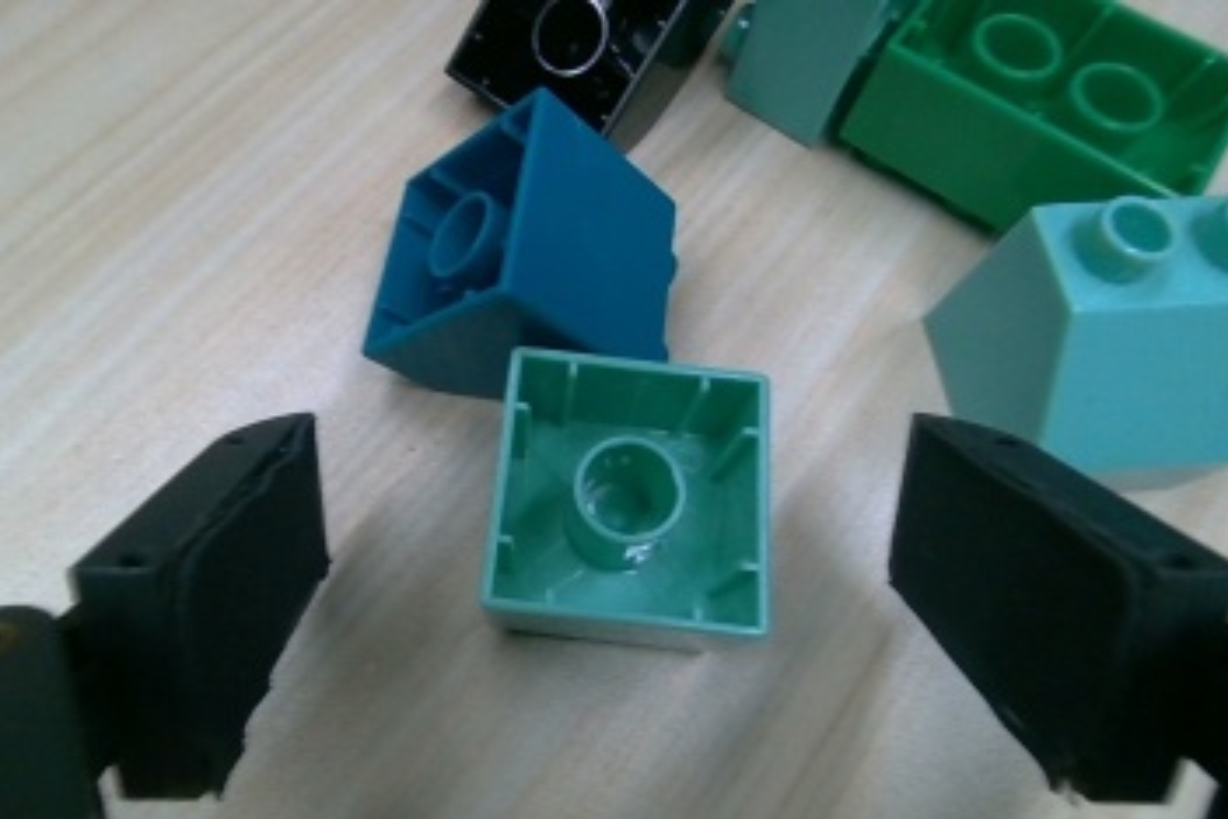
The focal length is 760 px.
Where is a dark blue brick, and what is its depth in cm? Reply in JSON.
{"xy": [530, 246], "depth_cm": 9.2}
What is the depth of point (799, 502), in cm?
11.2
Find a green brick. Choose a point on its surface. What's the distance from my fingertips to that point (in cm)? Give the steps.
Where the fingertips would meet: at (610, 470), depth ~ 11.4 cm
Green brick: at (1051, 92), depth ~ 12.1 cm
Ahead = object depth - fingertip depth = 12.1 - 11.4 = 0.7 cm
Right of the fingertips ~ 7.2 cm
Down from the fingertips ~ -6.0 cm
Total distance = sqrt(ahead**2 + right**2 + down**2) = sqrt(0.7**2 + 7.2**2 + (-6.0)**2) = 9.4 cm
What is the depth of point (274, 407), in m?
0.115
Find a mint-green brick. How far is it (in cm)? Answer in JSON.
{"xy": [627, 502], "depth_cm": 9.9}
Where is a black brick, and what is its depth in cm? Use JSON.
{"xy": [575, 47], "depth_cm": 12.4}
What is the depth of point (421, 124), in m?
0.136
